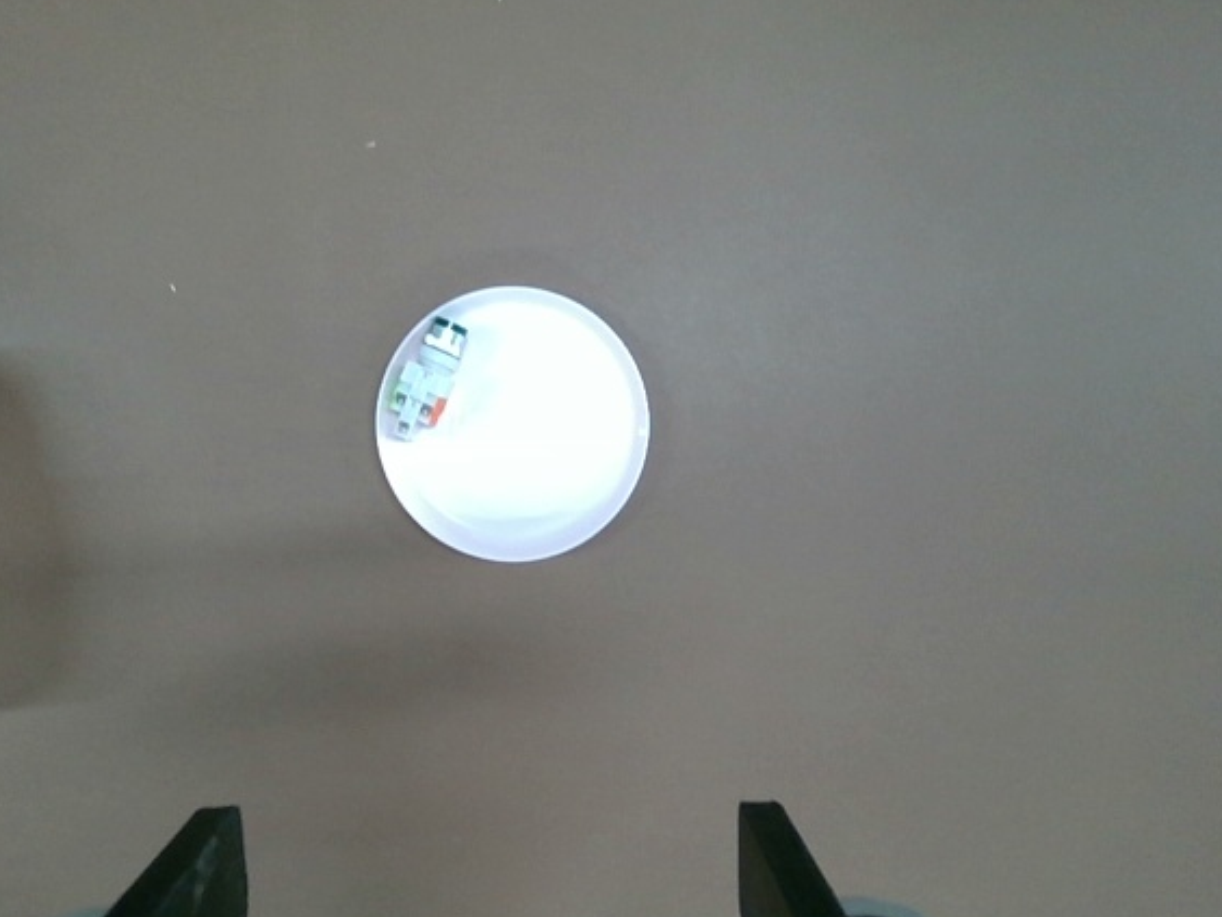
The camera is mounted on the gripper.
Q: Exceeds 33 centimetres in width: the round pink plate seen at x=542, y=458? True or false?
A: false
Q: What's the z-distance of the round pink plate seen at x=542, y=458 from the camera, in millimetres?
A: 585 millimetres, roughly.
